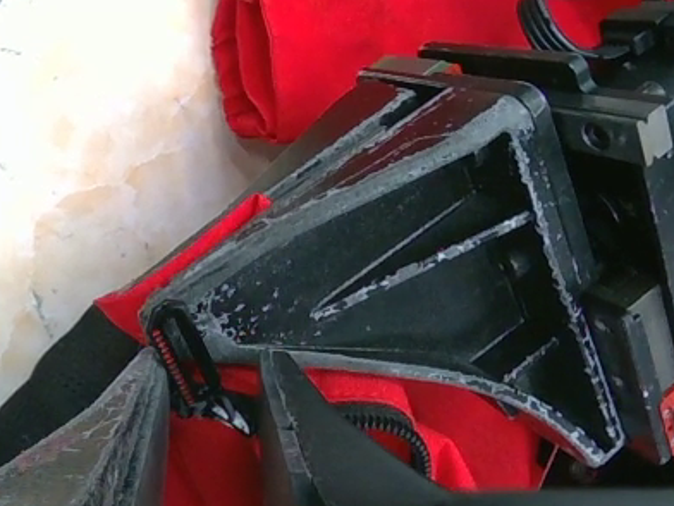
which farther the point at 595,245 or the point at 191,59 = the point at 191,59
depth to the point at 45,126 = 20 centimeters
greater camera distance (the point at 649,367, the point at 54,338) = the point at 54,338
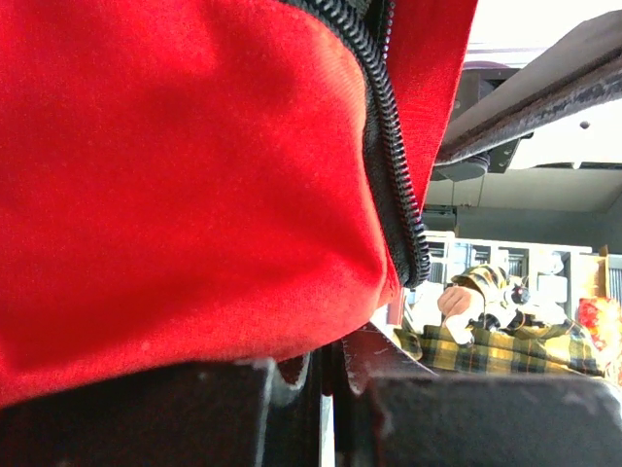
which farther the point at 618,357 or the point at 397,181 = the point at 618,357
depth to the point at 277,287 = 7 centimeters
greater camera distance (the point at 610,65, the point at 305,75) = the point at 610,65
